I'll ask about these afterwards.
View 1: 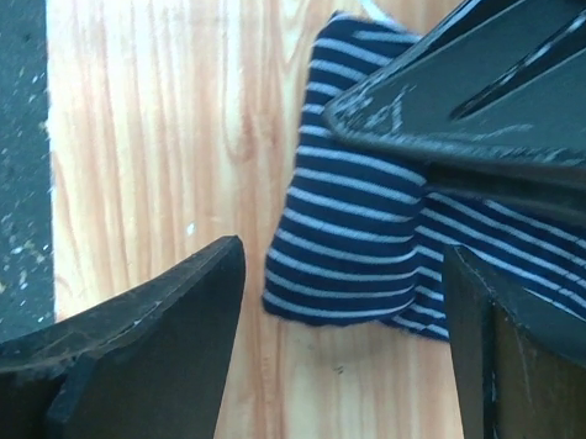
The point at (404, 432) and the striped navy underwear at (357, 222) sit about 9.6cm from each other.
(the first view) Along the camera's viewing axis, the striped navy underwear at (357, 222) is 14.8cm out.
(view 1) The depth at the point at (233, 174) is 17.7cm.
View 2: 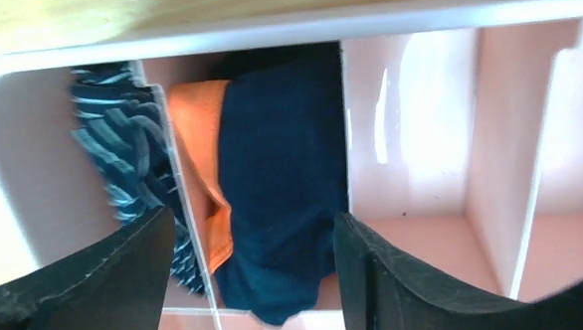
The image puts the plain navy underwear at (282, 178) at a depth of 15.1cm.
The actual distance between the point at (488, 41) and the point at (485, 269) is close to 10.2cm.
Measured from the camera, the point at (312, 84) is 14.6cm away.
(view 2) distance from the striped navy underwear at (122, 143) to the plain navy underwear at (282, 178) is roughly 6.2cm
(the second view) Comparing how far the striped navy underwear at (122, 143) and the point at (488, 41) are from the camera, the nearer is the striped navy underwear at (122, 143).
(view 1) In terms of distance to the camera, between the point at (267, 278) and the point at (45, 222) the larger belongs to the point at (45, 222).
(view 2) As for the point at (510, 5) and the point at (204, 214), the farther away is the point at (204, 214).
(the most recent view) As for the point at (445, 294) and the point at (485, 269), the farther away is the point at (485, 269).
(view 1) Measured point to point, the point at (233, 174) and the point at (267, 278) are 3.8cm apart.
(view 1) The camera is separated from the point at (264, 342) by 18.4cm.
